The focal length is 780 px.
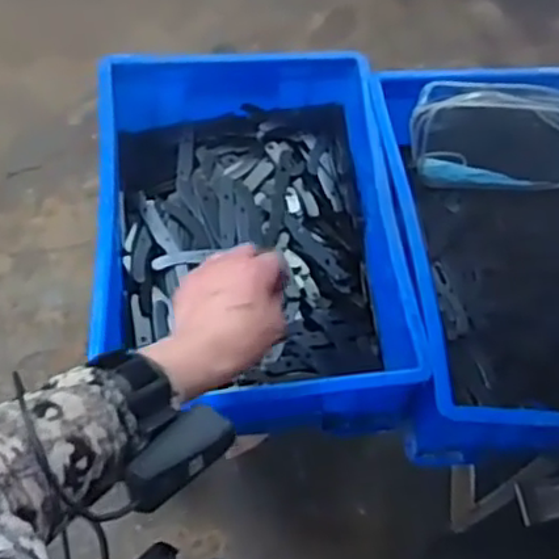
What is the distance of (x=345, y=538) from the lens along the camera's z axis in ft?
4.642

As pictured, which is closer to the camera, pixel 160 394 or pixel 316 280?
pixel 160 394

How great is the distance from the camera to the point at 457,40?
2.004 meters

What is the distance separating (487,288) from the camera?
879mm

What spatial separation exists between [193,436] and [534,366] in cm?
50.1

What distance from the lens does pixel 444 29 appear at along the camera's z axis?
1.992m

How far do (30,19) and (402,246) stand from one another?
141.6 centimetres

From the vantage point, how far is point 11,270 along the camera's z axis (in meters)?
1.625

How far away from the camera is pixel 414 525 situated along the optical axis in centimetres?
140.3

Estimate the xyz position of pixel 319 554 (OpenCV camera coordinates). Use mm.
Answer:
(71, 491, 1407)

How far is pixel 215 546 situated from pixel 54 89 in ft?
3.498

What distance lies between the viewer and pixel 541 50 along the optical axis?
2.029m

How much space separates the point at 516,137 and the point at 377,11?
1.142m

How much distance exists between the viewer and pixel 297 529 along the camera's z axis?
1420mm

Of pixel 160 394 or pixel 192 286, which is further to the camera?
pixel 192 286

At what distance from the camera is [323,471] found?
1.448 metres

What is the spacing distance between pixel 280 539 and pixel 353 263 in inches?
29.57

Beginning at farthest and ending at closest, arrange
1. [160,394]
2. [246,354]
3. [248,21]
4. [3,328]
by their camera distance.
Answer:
1. [248,21]
2. [3,328]
3. [246,354]
4. [160,394]

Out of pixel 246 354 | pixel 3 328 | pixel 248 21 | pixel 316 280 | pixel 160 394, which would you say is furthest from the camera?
pixel 248 21

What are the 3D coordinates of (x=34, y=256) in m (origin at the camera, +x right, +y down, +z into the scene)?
(-0.521, -0.049, 1.637)

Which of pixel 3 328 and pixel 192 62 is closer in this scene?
pixel 192 62

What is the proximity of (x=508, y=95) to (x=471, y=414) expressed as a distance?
37.3 cm

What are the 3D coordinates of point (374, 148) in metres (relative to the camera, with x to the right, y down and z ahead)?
(0.100, -0.138, 0.822)
